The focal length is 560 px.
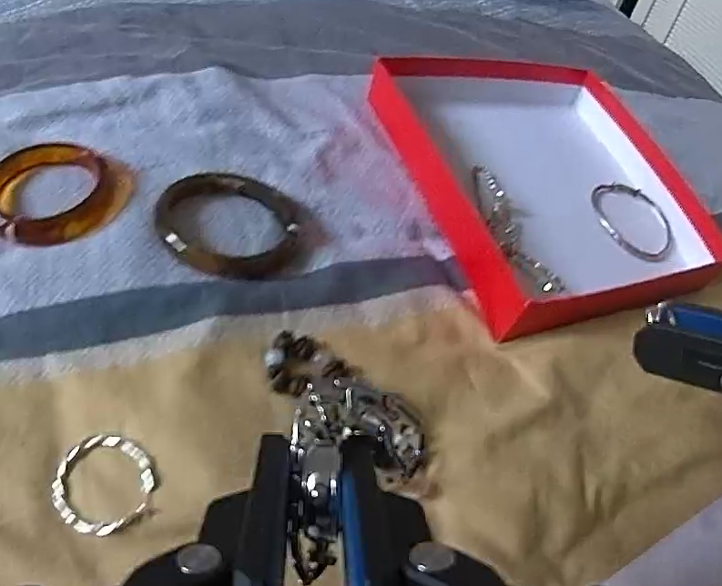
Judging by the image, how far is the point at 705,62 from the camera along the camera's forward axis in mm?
1224

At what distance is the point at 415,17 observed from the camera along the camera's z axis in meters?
0.513

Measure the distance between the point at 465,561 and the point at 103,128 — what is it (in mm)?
316

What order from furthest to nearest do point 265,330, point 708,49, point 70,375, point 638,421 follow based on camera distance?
1. point 708,49
2. point 638,421
3. point 265,330
4. point 70,375

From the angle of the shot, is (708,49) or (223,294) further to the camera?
(708,49)

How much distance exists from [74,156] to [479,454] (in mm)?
265

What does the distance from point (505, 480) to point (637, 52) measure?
668mm

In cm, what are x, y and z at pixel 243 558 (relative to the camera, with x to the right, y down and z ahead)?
(-1.8, 4.1, 7.8)

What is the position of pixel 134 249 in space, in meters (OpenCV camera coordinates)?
(-0.109, -0.021, 0.254)

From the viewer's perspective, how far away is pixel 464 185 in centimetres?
35.2

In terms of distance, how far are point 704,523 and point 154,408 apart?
28.0cm

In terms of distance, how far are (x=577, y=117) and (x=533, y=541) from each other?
1.177 feet

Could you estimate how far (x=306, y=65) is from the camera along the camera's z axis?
40.1cm

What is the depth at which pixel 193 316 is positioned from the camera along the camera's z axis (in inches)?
9.47

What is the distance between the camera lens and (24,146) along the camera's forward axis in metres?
0.280

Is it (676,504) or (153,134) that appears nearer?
(676,504)

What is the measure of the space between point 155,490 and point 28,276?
122mm

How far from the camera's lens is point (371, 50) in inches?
17.44

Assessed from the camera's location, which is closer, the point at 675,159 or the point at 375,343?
the point at 375,343

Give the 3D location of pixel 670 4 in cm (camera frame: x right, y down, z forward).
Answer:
(90.2, -82.3, 126.8)

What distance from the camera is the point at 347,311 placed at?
0.270 metres

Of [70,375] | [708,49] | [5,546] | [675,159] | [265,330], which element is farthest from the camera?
[708,49]

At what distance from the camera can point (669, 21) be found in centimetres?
129.1
